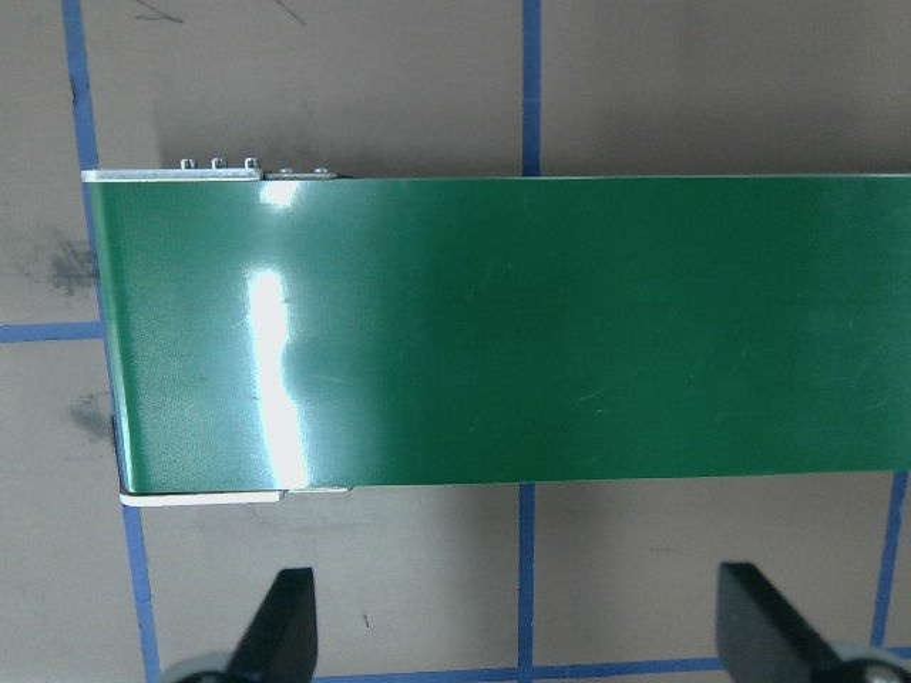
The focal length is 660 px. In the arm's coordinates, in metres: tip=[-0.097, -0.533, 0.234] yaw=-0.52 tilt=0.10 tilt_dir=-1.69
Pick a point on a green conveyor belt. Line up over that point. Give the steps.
Green conveyor belt: at (541, 329)
Spot straight below the gripper: (471, 394)
Gap right in the picture ≈ 0.034 m
Gap up in the picture ≈ 0.032 m
Picture right, in the arm's axes = (cos(yaw), sin(yaw)) = (cos(-0.52), sin(-0.52)) = (0.868, -0.497)
Picture up, in the arm's axes = (-sin(yaw), cos(yaw)) = (0.497, 0.868)
Move = gap right × picture right + gap up × picture up = 0.034 × (0.868, -0.497) + 0.032 × (0.497, 0.868) = (0.045, 0.011) m
Target = tip + move = (-0.097, -0.533) + (0.045, 0.011) = (-0.052, -0.522) m
Length of the move = √(0.045² + 0.011²) = 0.046 m
Lined up already (within 0.02 m)? 0.046 ≥ 0.02, so no
